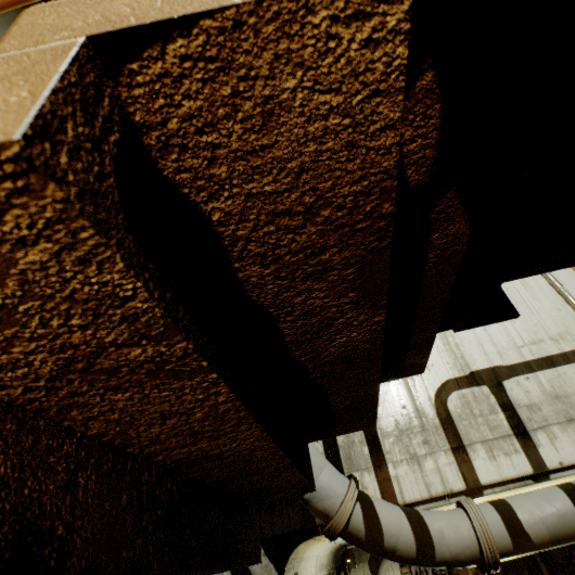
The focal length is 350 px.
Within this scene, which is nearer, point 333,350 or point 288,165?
point 288,165

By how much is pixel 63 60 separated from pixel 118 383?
0.46 m

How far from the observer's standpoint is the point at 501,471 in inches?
164

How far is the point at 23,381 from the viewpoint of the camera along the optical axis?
1.79 feet

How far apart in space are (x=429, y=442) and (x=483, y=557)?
132 centimetres

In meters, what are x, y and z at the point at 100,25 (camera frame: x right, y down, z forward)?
(-0.23, -0.33, 0.44)

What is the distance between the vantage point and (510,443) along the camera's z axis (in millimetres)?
4317

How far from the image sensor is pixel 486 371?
489 centimetres

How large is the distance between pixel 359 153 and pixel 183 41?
31 centimetres

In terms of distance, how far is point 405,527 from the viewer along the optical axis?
3.53 m

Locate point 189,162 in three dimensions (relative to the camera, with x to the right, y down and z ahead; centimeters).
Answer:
(-15, -20, 56)

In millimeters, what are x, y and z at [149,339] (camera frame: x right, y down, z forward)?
(-194, 72, 508)

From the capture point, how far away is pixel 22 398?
59 cm

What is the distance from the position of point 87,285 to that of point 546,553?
19.9 meters

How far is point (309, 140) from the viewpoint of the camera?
56 cm

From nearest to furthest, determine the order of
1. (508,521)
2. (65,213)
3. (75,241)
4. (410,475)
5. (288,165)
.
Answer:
1. (65,213)
2. (75,241)
3. (288,165)
4. (508,521)
5. (410,475)

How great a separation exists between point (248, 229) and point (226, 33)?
326 mm

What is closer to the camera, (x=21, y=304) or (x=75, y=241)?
(x=75, y=241)

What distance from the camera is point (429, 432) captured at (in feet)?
15.0

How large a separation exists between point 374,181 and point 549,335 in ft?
19.3

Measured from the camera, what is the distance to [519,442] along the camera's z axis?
431 cm

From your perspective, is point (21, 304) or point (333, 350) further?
point (333, 350)

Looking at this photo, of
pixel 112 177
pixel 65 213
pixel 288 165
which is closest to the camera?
pixel 65 213
